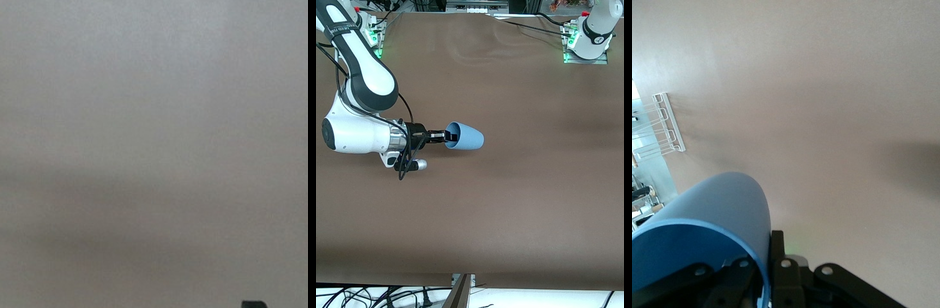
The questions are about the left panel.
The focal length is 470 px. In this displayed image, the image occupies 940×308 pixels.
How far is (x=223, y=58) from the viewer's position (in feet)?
1.888

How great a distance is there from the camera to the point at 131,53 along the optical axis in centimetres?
57.1

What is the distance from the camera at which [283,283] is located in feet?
2.054

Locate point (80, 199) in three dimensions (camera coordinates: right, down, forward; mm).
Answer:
(-95, 58, 601)

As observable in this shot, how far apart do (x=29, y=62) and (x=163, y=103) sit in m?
0.175

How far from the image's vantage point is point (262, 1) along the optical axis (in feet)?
1.855

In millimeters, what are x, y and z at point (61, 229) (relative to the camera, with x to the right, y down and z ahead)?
(-121, 98, 606)

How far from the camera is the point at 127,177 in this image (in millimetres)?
597

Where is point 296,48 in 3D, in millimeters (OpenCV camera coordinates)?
(176, -131, 576)

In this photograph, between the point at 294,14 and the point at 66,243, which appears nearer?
the point at 294,14

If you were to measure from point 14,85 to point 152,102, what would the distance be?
174 millimetres

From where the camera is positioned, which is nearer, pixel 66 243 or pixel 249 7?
pixel 249 7

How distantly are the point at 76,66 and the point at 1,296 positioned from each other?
321 millimetres

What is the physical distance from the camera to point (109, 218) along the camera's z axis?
606 mm

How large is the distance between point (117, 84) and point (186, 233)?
211 millimetres

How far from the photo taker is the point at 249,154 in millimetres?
597

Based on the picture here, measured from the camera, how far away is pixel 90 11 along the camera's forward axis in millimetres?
561

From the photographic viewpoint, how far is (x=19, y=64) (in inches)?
22.43

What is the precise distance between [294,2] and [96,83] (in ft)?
0.861

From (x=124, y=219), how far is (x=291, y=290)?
0.792ft

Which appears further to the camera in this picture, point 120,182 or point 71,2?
point 120,182
